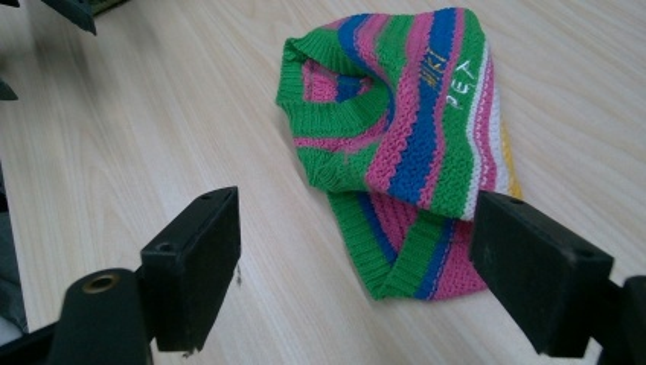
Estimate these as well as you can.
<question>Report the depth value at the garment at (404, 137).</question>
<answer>About 0.154 meters.</answer>
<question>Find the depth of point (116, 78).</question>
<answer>About 0.283 meters.</answer>
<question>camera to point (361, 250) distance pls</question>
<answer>About 0.186 meters.</answer>
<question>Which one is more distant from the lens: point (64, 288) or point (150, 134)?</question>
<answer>Point (150, 134).</answer>
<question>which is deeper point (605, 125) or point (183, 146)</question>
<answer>Point (183, 146).</answer>
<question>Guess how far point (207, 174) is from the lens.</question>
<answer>About 0.230 meters.</answer>
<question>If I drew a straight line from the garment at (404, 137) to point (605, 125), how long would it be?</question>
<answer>About 0.137 meters.</answer>
